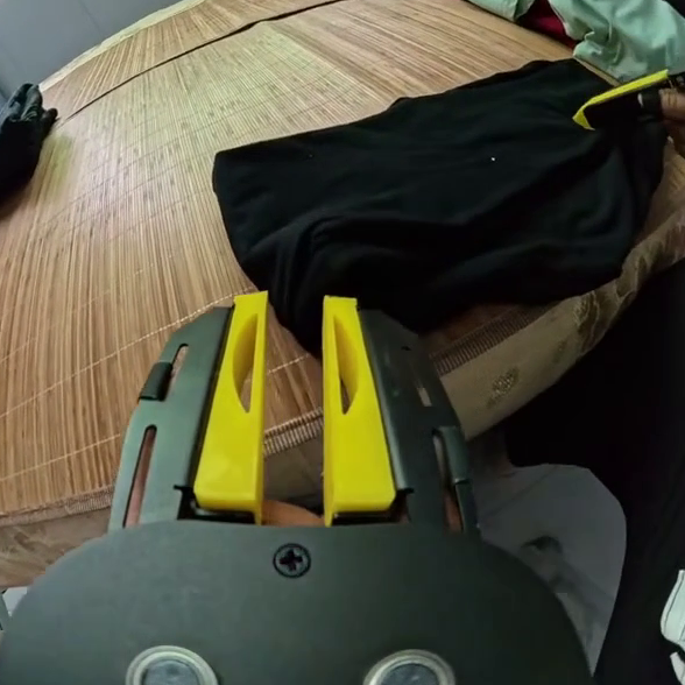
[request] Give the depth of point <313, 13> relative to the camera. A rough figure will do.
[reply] 0.50 metres.
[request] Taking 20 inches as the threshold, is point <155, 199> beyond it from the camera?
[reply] No.
